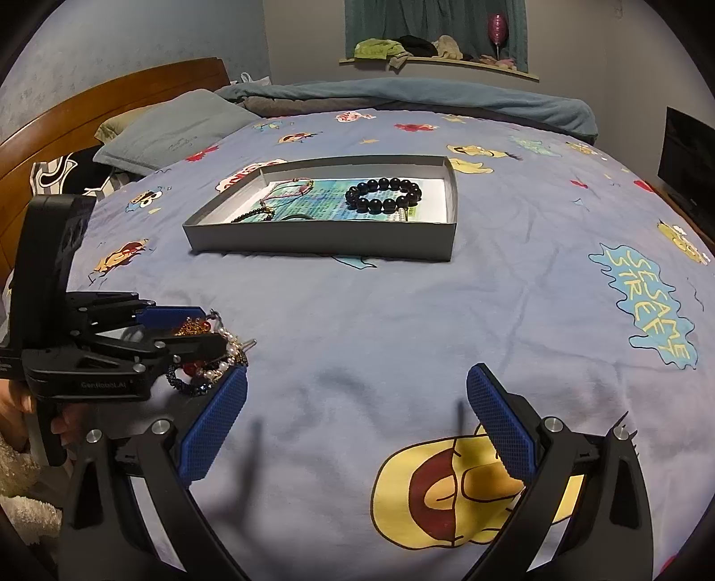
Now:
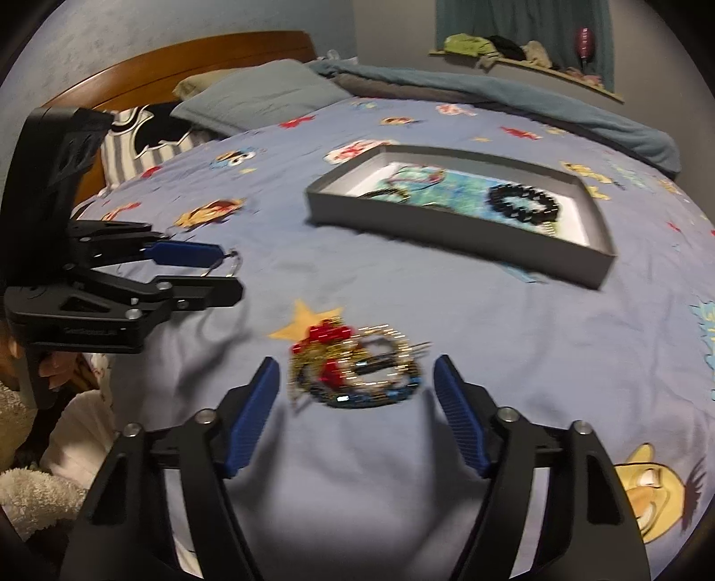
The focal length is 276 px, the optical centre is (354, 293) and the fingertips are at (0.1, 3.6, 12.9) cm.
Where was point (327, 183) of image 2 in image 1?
[205, 215]
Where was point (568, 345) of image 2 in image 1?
[379, 319]
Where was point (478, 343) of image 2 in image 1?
[292, 332]
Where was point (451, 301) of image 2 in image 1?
[280, 300]
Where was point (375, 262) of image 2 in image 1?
[230, 279]
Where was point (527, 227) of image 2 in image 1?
[376, 217]
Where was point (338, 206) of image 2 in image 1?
[208, 234]
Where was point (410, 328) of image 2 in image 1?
[243, 329]
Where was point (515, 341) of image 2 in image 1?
[323, 323]
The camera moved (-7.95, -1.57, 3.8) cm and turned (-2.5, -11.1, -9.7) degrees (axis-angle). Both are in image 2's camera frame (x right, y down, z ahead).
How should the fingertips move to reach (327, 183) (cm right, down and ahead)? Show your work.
Same point in image 1: (205, 215)
Lens distortion: too large to triangulate
Depth ≈ 29.8 cm
Right of the camera ≈ -3.0 cm
Down from the camera ≈ -12.6 cm
Offset = (right, down, depth) - fingertips = (-3.0, -12.6, 29.8) - (0.1, 3.6, 12.9) = (-3.1, -16.2, 16.9) cm
If I closed now, would that point be between the fingertips? no
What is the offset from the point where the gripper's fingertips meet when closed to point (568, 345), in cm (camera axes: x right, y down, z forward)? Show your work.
Same point in image 1: (379, 319)
Lens distortion: too large to triangulate
Depth ≈ 12.6 cm
Right of the camera ≈ 12.8 cm
Down from the camera ≈ 3.1 cm
Offset = (right, down, depth) - fingertips = (12.8, 3.1, 12.6) - (0.1, 3.6, 12.9) = (12.7, -0.5, -0.3) cm
If I closed now, would that point be between the fingertips? no
